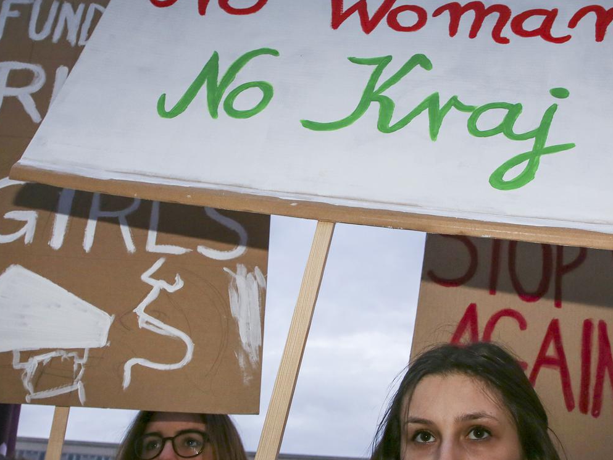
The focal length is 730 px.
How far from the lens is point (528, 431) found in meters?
1.53

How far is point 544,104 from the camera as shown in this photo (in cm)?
149

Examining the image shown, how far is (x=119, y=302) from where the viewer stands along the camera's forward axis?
2.08 metres

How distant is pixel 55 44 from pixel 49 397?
1202 millimetres

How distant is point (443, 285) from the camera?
2.16 metres

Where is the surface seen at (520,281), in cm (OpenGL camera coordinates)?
(65, -16, -221)

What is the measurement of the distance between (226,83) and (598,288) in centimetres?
132

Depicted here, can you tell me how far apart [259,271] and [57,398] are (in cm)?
64

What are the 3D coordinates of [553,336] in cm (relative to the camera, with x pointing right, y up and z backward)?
(72, -31, -211)

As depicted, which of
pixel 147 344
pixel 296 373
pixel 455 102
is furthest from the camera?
pixel 147 344

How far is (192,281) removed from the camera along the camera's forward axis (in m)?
2.13

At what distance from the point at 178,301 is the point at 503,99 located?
1077 mm

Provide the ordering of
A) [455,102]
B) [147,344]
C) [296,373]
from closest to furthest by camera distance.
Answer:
1. [296,373]
2. [455,102]
3. [147,344]

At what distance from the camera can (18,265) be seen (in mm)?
2126

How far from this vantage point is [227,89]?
1609mm

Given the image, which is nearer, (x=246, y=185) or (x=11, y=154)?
(x=246, y=185)

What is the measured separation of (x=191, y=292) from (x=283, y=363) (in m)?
0.87

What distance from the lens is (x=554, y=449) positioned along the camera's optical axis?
1.52m

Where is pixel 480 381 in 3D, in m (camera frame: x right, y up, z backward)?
(0.38, -0.33, -1.56)

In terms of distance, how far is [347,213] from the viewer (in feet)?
4.44

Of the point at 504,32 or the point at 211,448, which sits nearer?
the point at 504,32

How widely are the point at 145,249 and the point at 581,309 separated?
131 centimetres
